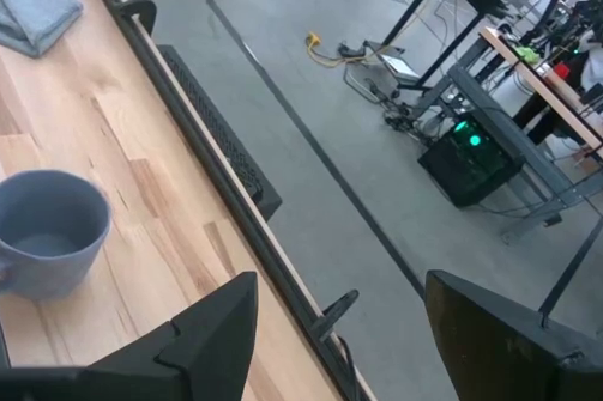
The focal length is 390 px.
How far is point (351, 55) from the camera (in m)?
3.138
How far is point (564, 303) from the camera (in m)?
2.651
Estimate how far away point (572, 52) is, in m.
2.506
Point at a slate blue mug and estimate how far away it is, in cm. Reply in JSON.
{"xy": [46, 217], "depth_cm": 35.7}
